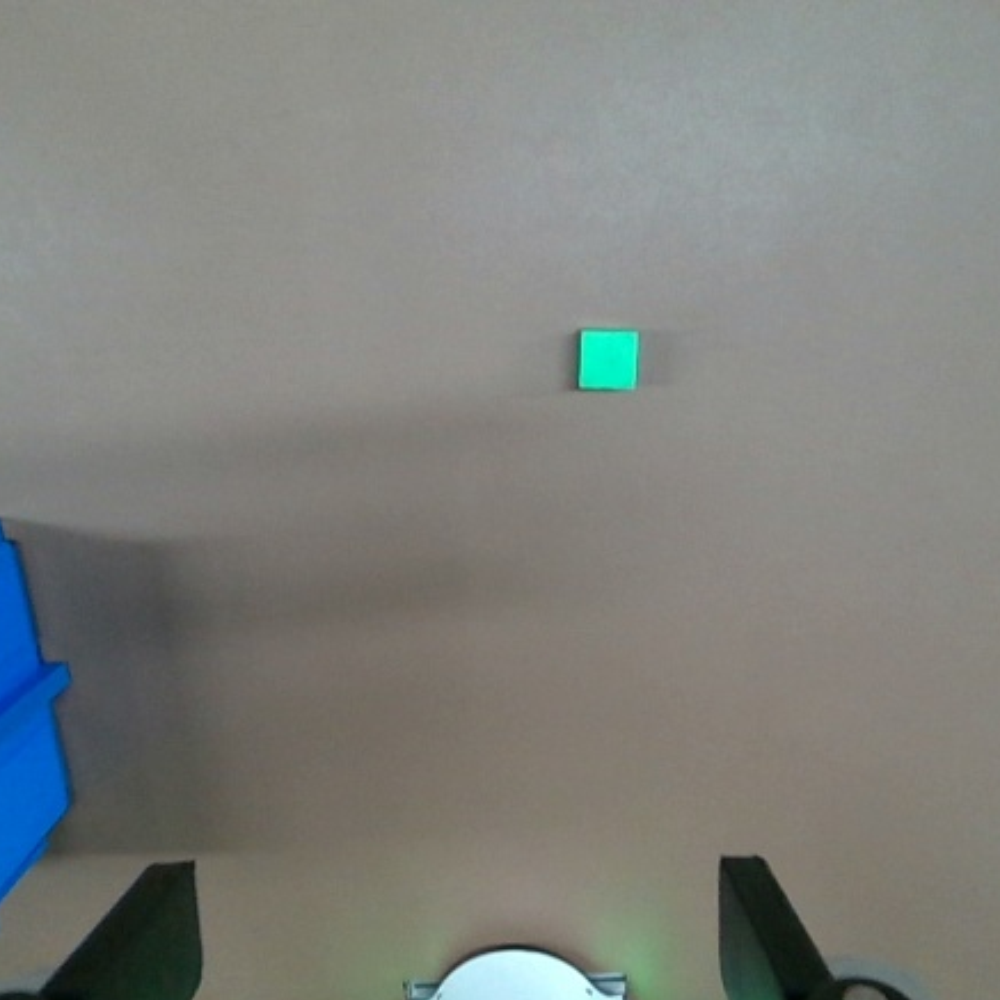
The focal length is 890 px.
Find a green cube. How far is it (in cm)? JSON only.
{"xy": [607, 353], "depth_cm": 55.5}
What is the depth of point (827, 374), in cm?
57.7
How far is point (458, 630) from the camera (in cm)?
64.8
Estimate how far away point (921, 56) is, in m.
0.52
